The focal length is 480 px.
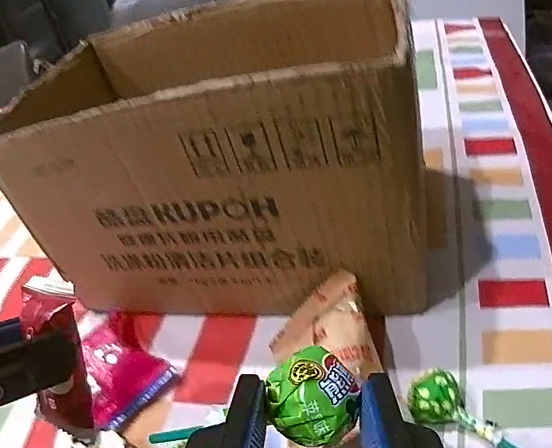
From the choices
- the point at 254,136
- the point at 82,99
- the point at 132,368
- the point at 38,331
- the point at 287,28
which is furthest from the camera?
the point at 82,99

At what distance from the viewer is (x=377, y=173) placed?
19.1 cm

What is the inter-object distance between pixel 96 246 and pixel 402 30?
0.20 meters

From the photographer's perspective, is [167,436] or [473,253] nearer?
[167,436]

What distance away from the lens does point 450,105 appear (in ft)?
1.36

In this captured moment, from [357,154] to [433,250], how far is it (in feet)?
0.42

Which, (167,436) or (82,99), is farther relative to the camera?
(82,99)

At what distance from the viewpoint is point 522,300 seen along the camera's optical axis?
0.793 feet

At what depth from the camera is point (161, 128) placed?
0.20 metres

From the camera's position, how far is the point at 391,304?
25.0cm

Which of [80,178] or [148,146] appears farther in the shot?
[80,178]

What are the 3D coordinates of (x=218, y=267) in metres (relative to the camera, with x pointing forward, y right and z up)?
(0.256, -0.031, -0.023)

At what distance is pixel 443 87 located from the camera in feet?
1.46

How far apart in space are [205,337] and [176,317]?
0.03 meters

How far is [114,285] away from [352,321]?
0.16 metres

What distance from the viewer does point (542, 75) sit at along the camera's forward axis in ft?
5.36

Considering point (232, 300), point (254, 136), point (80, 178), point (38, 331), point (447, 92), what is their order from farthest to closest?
point (447, 92) → point (232, 300) → point (80, 178) → point (254, 136) → point (38, 331)

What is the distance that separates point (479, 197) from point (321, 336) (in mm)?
170

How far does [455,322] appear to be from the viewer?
24.5cm

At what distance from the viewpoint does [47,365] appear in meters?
0.15

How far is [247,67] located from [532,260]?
0.23 m

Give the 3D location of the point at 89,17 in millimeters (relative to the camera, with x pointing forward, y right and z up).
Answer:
(1689, -751, 828)

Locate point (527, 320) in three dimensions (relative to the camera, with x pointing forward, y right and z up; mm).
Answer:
(231, 136, -51)
